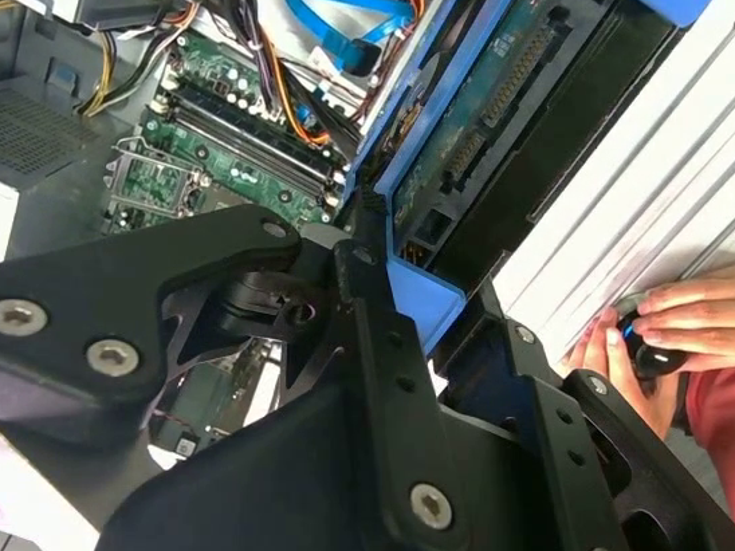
| lens-to-point (632, 436) distance | 10.3 cm. |
| sensor-to-point (581, 459) distance | 8.4 cm. |
| estimated depth of point (238, 481) | 6.3 cm. |
| depth to point (305, 439) | 7.3 cm. |
| Euclidean point (264, 78)–point (581, 459) | 33.0 cm. |
| point (290, 343) z distance from camera | 11.0 cm. |
